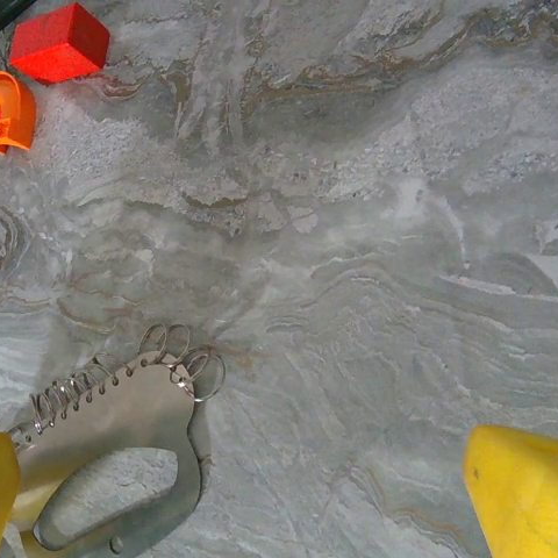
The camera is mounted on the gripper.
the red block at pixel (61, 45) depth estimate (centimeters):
27.7
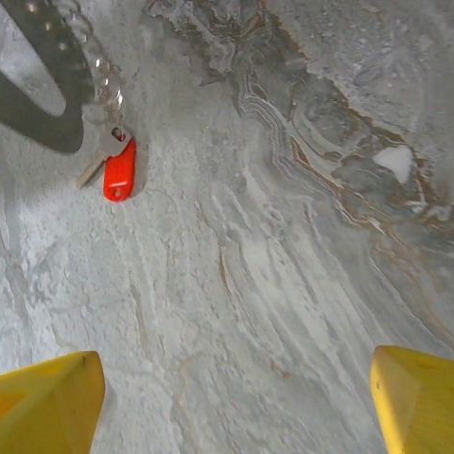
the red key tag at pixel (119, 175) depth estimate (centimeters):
24.4
